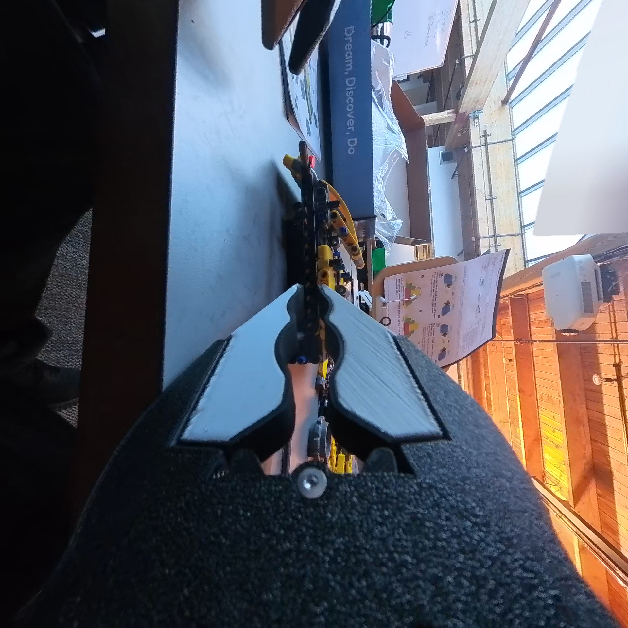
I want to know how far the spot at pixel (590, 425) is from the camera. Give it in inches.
141.3 inches
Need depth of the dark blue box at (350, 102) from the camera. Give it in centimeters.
34.2 centimeters
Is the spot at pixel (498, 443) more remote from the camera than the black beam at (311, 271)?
Nope
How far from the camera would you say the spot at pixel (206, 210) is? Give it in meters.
0.103 meters
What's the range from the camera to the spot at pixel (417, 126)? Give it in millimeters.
704 millimeters
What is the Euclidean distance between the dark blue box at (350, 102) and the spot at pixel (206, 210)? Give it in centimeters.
34.6 centimeters
